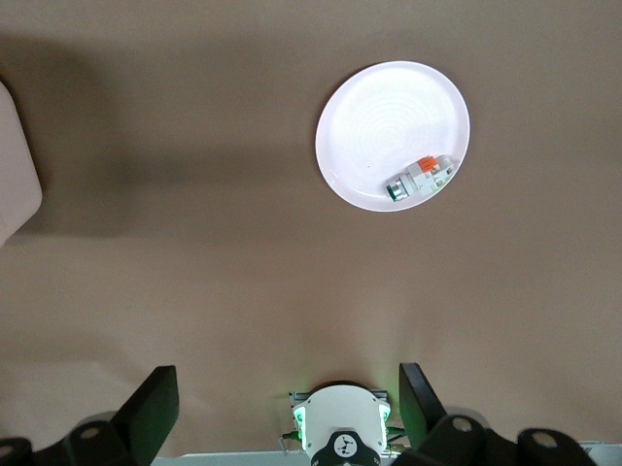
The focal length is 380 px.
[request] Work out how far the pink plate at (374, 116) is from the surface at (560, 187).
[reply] About 27.5 cm.
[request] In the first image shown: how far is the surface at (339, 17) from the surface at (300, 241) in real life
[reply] About 28.6 cm.
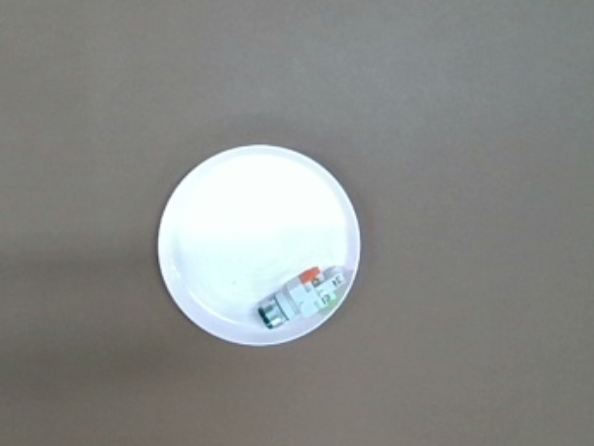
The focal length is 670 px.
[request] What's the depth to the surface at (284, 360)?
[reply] About 63.9 cm.
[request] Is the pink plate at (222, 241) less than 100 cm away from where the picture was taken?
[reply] Yes.
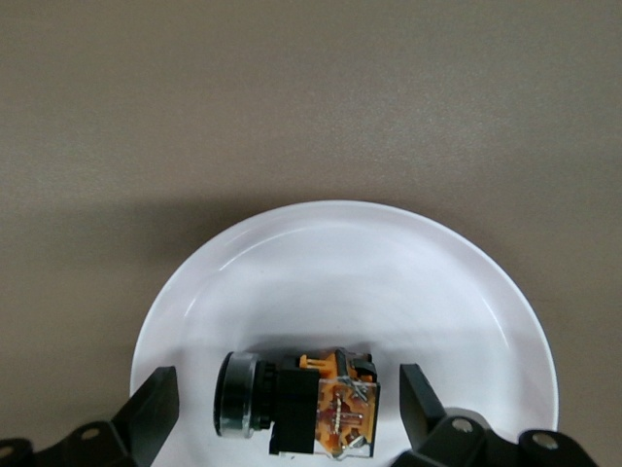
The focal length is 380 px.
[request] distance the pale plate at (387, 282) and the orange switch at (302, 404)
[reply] About 6.3 cm.
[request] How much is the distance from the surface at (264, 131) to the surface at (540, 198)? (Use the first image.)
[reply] About 38.1 cm.
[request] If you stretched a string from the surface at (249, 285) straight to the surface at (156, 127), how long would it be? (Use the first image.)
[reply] About 26.4 cm.
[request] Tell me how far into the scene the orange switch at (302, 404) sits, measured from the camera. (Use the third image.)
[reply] About 15.1 cm.
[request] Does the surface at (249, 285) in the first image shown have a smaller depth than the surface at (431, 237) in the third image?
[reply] No.
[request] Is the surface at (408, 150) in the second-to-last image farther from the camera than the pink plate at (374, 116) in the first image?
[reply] Yes.
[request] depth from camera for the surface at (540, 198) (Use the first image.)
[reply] About 50.9 cm.
